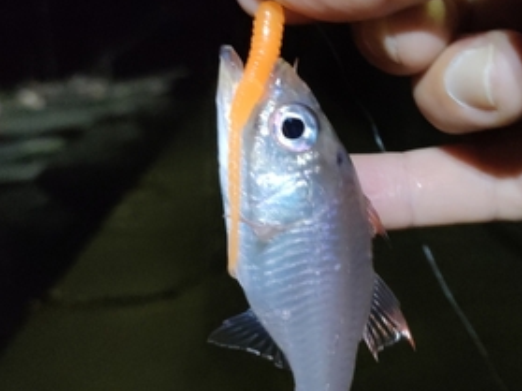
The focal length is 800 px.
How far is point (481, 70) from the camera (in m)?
0.180
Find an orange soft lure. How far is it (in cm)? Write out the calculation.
Location: (247, 103)
Edges: (229, 272), (270, 0)
Size in pixels = √((270 − 229)² + (272 − 0)²) = 275 px
Physical size ≈ 5.1 cm
Depth = focal length × physical size ÷ size in pixels = 800 × 5.1 ÷ 275 = 14.8 cm
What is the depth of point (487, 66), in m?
0.180
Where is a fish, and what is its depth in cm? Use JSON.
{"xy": [296, 247], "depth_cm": 14.9}
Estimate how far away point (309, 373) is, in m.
0.154
